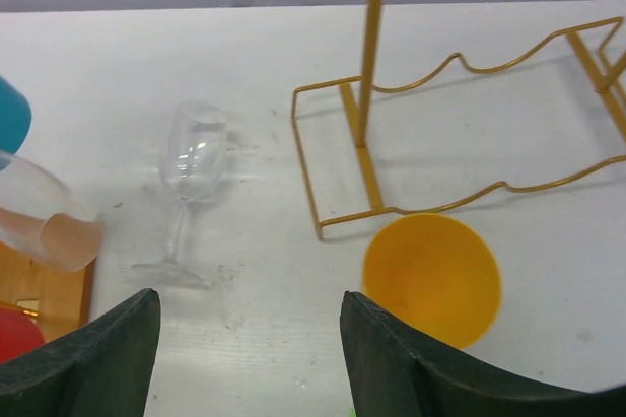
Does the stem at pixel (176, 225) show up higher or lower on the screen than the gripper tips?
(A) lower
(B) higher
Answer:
B
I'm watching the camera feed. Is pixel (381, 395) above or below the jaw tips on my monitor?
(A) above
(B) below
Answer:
B
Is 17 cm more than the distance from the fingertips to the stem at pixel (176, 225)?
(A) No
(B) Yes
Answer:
A
